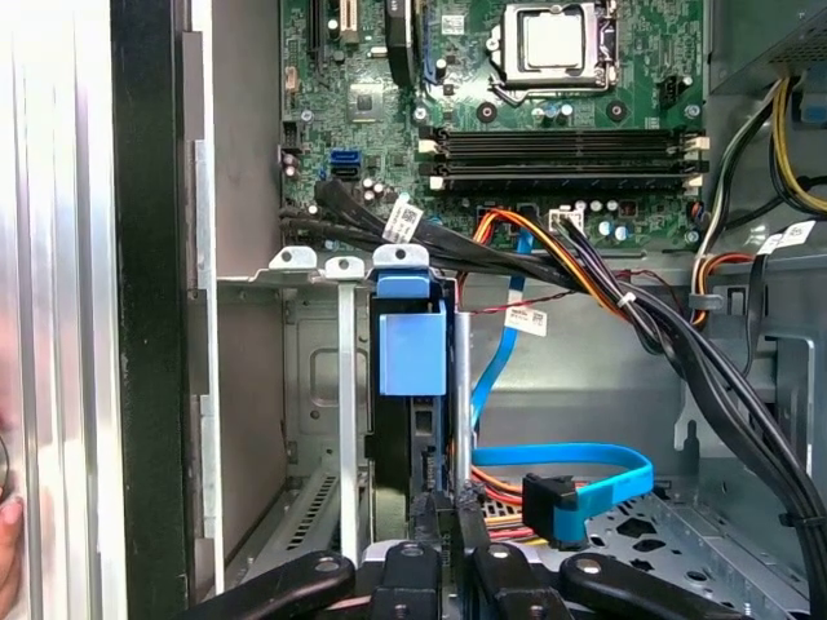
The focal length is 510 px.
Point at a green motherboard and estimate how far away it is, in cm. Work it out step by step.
Pixel: (343, 97)
Endpoints: (286, 125), (702, 125)
Size in the image = 702 - 286 = 416 px
Physical size ≈ 23.9 cm
Depth = focal length × physical size / size in the image = 510 × 23.9 / 416 = 29.3 cm
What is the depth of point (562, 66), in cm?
29.0
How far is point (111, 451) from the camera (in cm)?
32.9
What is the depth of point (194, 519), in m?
0.154
